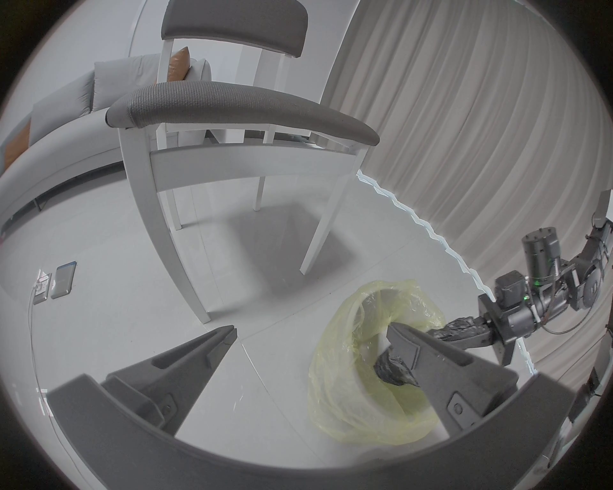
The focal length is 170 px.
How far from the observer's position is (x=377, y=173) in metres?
1.440

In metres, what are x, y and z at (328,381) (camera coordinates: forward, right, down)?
(0.181, 0.028, 0.180)

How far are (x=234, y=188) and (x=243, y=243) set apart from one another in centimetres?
39.3

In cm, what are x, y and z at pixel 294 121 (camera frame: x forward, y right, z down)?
(14.8, -1.3, -13.1)

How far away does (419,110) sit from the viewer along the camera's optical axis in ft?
3.054

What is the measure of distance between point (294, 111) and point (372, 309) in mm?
311

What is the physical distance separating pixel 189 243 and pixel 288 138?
73.57 inches

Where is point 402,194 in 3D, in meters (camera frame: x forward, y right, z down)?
(1.296, 0.836, -0.452)

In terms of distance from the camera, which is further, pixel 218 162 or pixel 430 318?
pixel 430 318

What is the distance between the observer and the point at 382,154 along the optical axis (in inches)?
52.98

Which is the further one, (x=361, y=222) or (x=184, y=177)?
(x=361, y=222)

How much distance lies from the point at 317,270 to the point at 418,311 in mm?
354

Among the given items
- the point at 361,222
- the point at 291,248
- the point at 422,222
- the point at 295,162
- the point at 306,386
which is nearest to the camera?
the point at 295,162

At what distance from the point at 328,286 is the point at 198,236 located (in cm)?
48.9

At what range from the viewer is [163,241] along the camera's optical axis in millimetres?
165

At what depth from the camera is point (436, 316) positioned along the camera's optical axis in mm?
263

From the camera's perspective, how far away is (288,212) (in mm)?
768

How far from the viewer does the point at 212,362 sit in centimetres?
6.3

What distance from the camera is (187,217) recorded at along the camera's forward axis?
56.9 centimetres

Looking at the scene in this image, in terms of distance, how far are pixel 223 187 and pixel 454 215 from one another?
1.577 metres

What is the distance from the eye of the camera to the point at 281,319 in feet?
1.397

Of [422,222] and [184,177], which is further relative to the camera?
[422,222]

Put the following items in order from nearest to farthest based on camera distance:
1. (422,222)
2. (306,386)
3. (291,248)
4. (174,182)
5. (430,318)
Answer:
(174,182) < (430,318) < (306,386) < (291,248) < (422,222)
